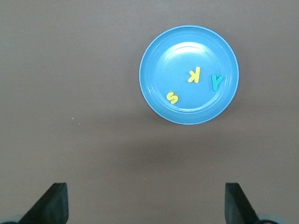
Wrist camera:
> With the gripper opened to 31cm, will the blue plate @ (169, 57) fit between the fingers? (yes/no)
yes
